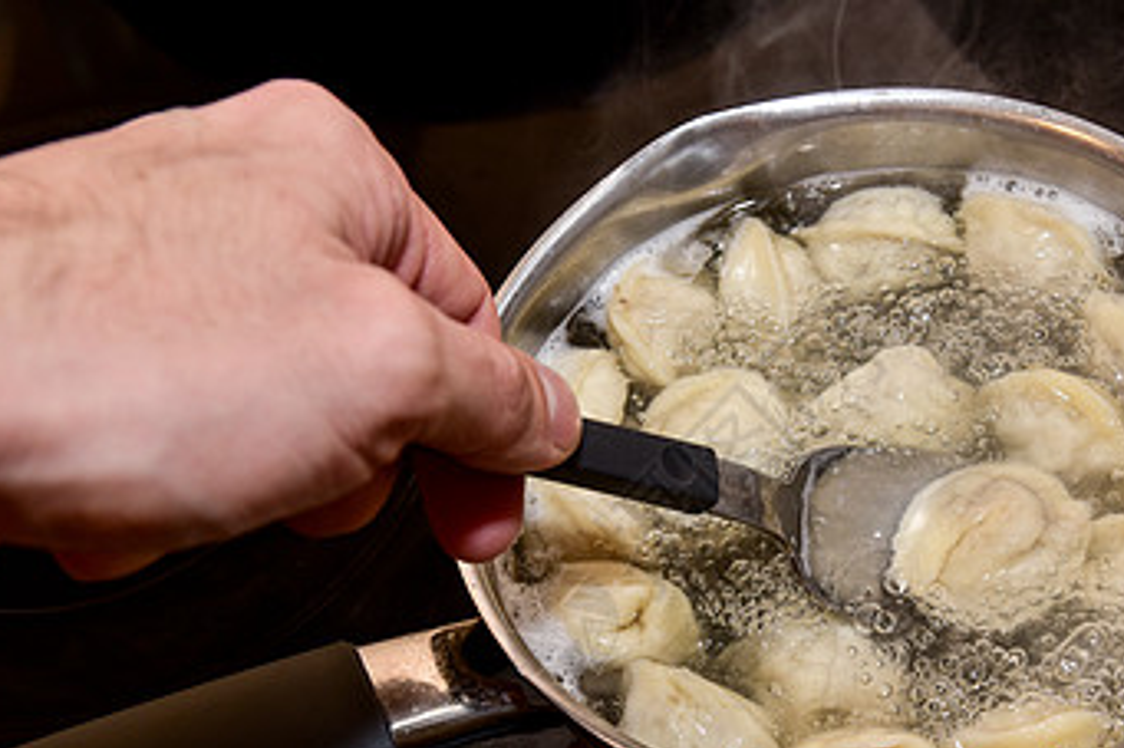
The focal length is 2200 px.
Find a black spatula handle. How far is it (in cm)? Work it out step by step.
Location: (641, 466)
Edges: (538, 472), (716, 482)
Size in pixels = sqrt((716 - 538)^2 + (482 - 472)^2) = 178 px
Actual size ≈ 3.7 cm
Distance from the camera = focal length * actual size / size in pixels = 2200 * 3.7 / 178 = 45.7 cm
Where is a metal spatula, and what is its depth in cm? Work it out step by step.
Location: (786, 509)
Edges: (538, 472), (898, 525)
Size in pixels = sqrt((898 - 538)^2 + (525 - 472)^2) = 364 px
Actual size ≈ 8.3 cm
Distance from the camera = focal length * actual size / size in pixels = 2200 * 8.3 / 364 = 50.2 cm
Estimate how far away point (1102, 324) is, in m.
0.528
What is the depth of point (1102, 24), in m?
0.662
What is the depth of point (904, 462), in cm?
51.3
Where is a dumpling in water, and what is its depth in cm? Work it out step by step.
Location: (990, 545)
Edges: (891, 568), (1089, 522)
Size in pixels = sqrt((1089 - 891)^2 + (568 - 522)^2) = 203 px
Actual size ≈ 4.6 cm
Distance from the camera = focal length * actual size / size in pixels = 2200 * 4.6 / 203 = 49.9 cm
